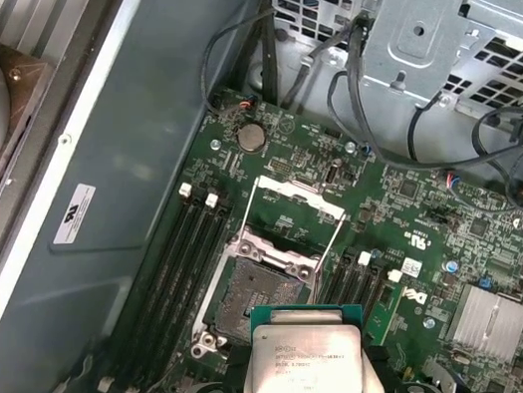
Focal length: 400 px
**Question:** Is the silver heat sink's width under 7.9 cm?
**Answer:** yes

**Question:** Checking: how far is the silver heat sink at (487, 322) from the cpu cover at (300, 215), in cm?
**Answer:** 15.2 cm

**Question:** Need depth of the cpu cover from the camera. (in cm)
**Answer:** 29.4 cm

